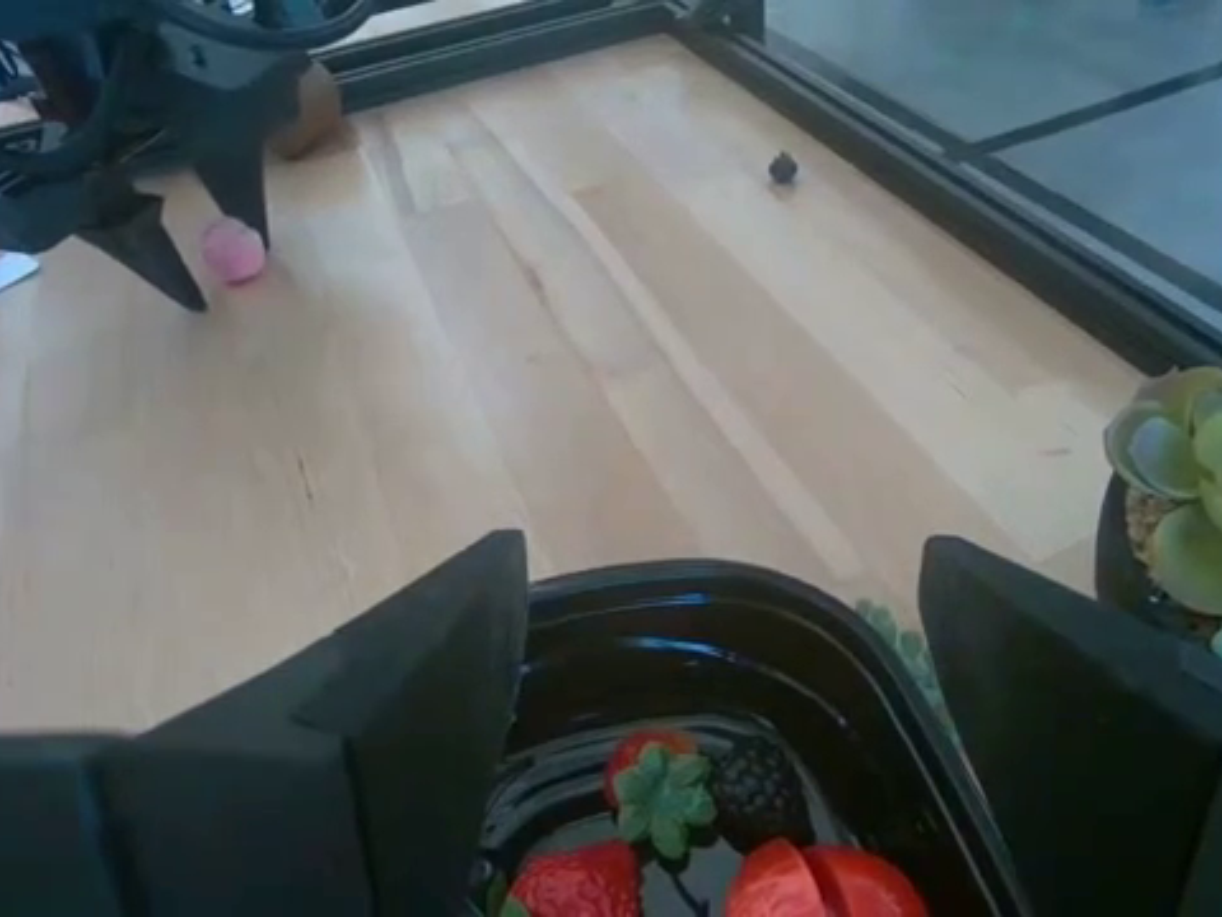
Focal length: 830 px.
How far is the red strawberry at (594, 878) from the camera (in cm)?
19.9
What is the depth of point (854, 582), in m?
0.272
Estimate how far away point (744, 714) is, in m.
0.229
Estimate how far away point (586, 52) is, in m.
0.614
